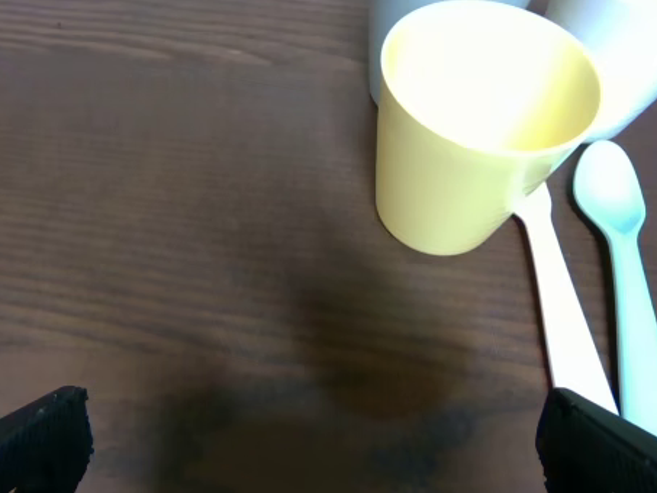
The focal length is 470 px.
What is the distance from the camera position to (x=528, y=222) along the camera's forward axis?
226 millimetres

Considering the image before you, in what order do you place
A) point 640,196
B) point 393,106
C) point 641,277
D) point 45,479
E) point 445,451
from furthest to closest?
point 640,196 → point 641,277 → point 445,451 → point 393,106 → point 45,479

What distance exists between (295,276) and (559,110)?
124 mm

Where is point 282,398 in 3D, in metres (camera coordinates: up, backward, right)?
(-0.059, -0.183, -0.018)

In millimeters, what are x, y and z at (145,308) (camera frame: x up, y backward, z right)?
(-26, -198, -79)

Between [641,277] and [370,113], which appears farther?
[370,113]

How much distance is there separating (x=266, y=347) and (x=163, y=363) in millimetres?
42

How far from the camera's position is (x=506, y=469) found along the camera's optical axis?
0.176 m

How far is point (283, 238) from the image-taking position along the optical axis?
22.0 centimetres

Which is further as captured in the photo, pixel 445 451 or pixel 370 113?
pixel 370 113

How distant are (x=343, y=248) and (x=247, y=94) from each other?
113mm

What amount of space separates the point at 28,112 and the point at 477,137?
239mm

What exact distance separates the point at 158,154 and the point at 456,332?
17.0cm

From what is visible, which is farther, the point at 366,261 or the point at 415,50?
the point at 366,261

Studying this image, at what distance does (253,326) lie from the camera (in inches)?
7.77

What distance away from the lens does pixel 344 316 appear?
7.96 inches

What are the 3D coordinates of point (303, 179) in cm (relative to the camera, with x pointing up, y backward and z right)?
(3.4, -23.8, -1.3)

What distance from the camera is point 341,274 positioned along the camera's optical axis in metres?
0.212

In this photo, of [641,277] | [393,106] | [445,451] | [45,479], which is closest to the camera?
[45,479]

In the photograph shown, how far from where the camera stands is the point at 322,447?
6.90 inches

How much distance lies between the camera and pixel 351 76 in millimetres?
280

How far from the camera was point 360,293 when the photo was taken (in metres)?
0.208
